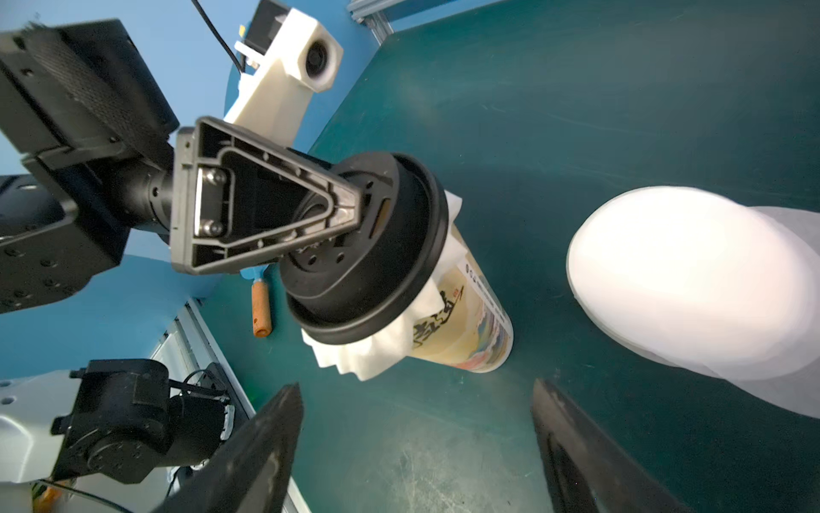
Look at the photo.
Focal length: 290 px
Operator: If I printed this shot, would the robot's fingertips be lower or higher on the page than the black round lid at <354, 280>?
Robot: lower
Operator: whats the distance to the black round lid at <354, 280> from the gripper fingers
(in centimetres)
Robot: about 4.7 centimetres
